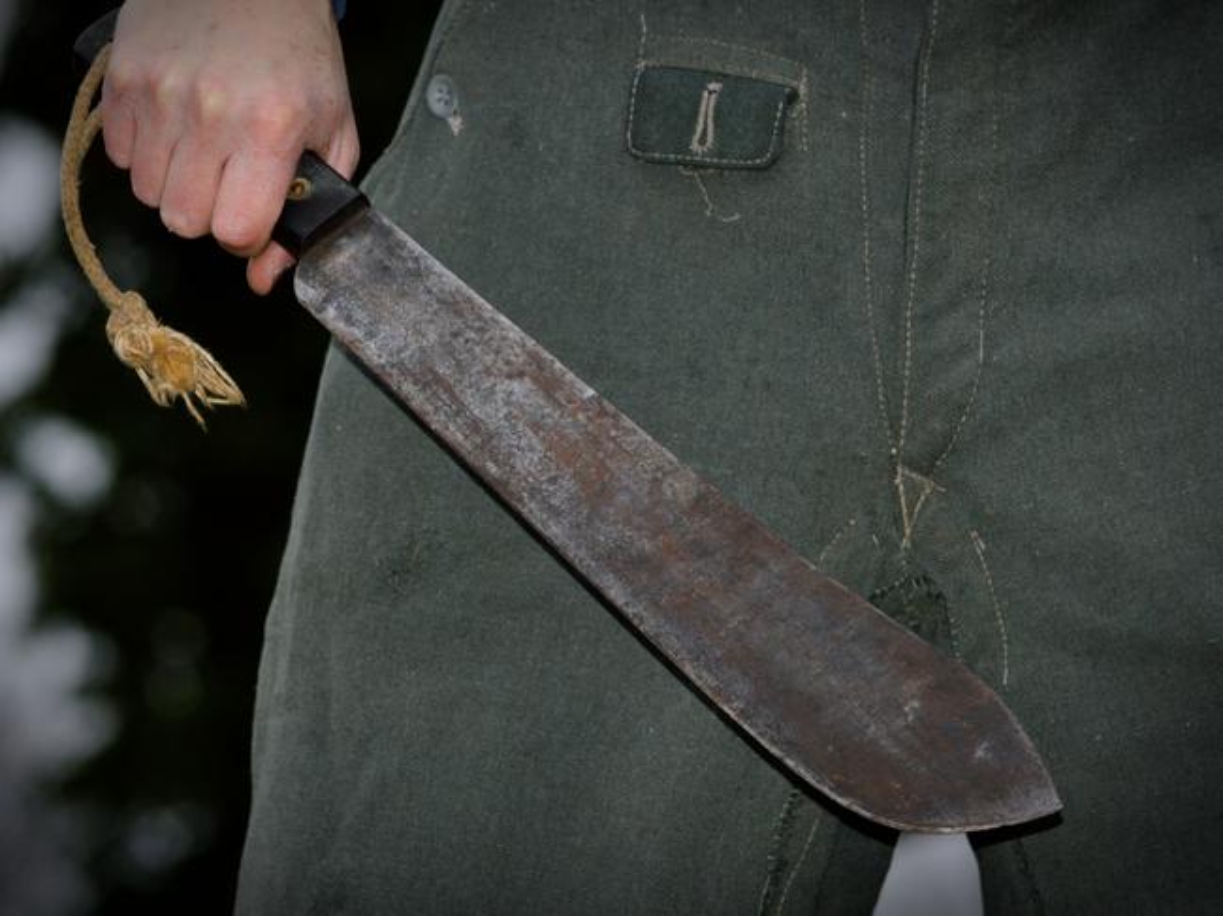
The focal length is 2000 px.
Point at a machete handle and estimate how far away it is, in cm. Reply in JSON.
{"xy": [309, 179], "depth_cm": 80.8}
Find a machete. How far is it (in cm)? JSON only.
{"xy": [665, 535], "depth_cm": 76.1}
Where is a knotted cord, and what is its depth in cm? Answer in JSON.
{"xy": [128, 309], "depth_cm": 84.0}
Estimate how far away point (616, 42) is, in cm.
84.5
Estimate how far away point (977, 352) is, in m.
0.81
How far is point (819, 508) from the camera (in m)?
0.81
